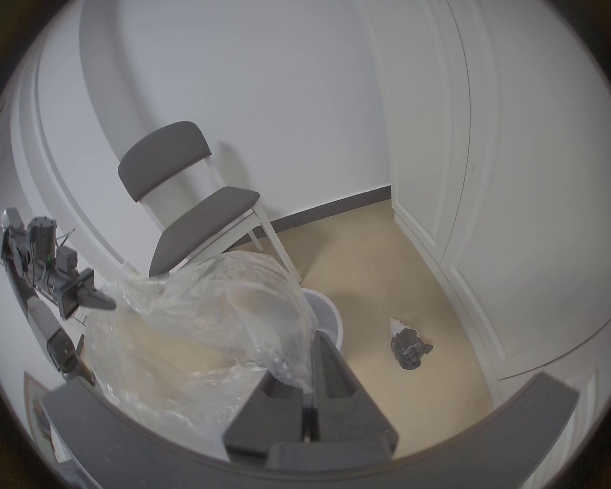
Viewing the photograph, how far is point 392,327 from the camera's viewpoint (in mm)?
443

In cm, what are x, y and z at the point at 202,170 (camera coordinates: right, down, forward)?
(-55.0, -39.7, 76.7)

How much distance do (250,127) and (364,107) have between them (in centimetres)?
54.9

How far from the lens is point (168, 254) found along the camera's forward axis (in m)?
0.383

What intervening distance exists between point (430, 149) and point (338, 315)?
49.0 centimetres

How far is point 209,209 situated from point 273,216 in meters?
0.515

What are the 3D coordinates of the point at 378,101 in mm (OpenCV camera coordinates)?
(347, -682, 610)

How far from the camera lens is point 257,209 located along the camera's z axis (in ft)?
1.601

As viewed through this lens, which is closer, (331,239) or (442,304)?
(442,304)

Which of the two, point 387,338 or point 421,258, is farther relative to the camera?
point 421,258

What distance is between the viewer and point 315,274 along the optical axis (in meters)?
0.743

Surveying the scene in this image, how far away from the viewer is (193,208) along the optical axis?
614 mm

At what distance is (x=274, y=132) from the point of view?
699 millimetres

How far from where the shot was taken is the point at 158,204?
0.597 metres

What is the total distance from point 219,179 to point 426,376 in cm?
106.2

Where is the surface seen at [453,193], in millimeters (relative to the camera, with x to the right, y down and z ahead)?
(371, -129, 324)

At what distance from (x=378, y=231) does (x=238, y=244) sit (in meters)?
0.885

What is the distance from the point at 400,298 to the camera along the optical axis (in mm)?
539

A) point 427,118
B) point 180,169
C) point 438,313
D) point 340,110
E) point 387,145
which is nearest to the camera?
point 427,118

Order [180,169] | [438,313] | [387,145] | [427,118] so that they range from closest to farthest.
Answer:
[427,118]
[438,313]
[180,169]
[387,145]

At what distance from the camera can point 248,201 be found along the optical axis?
0.445 metres

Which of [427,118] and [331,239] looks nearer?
[427,118]

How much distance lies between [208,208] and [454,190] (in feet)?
2.407
